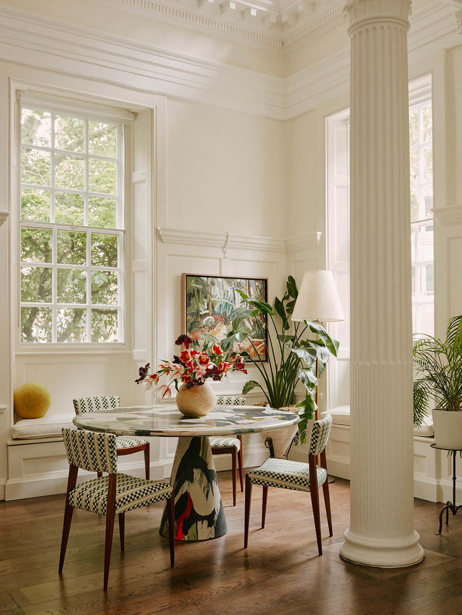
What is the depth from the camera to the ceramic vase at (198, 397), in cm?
388.3
